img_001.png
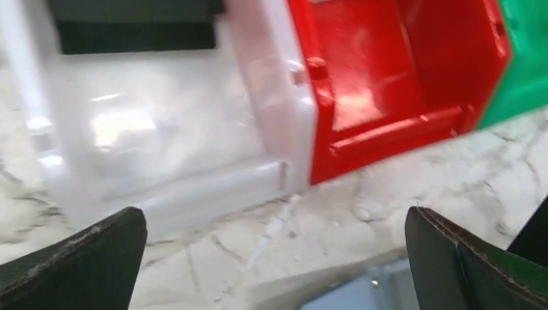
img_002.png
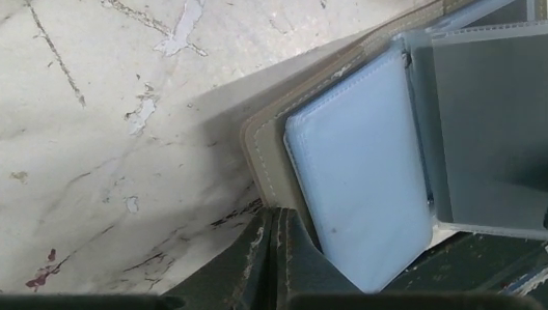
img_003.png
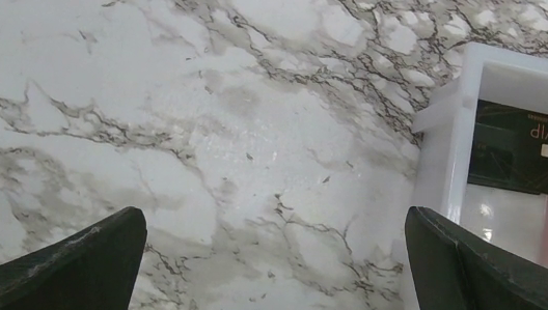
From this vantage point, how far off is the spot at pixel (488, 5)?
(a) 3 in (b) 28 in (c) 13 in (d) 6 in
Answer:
c
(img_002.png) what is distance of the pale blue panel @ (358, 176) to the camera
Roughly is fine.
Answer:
6 in
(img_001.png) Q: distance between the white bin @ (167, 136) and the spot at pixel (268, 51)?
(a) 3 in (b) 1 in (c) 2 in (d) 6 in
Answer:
a
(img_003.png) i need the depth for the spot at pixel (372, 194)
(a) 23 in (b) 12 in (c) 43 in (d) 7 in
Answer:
b
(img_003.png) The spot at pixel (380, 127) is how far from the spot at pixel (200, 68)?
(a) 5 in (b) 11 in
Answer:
a
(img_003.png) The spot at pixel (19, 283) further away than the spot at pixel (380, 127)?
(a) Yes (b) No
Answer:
b
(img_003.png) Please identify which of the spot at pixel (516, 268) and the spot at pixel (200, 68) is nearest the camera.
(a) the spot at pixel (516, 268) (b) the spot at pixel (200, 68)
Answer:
a
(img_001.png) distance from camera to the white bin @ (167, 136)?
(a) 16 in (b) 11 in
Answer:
b
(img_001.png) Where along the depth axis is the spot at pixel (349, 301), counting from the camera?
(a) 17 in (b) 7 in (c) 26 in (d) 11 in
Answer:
d
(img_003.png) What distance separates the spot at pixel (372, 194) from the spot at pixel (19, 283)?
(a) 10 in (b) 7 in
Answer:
a
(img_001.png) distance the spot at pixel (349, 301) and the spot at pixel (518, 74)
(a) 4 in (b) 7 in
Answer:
b
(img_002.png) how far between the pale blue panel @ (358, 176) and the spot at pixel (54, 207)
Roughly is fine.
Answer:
4 in
